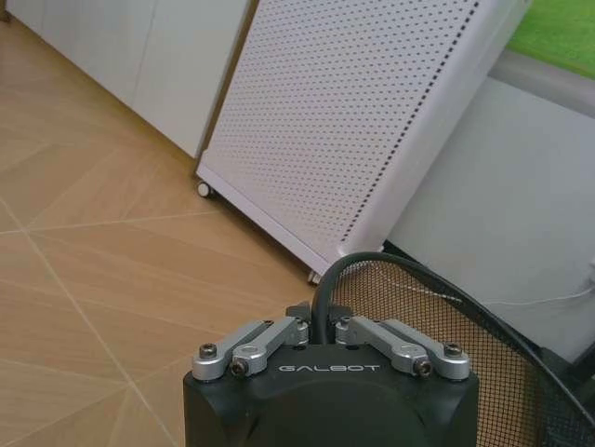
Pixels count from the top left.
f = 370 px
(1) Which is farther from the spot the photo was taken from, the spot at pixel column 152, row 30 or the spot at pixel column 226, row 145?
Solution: The spot at pixel column 152, row 30 is further.
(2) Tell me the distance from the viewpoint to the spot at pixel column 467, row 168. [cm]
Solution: Looks like 118.9cm.
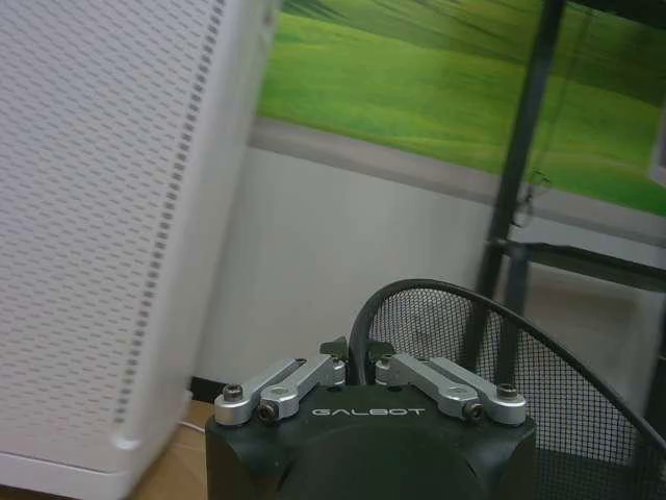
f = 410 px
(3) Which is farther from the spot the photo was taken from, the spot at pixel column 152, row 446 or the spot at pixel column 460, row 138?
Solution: The spot at pixel column 460, row 138 is further.
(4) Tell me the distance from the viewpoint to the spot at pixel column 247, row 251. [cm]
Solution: Looks like 108.0cm.
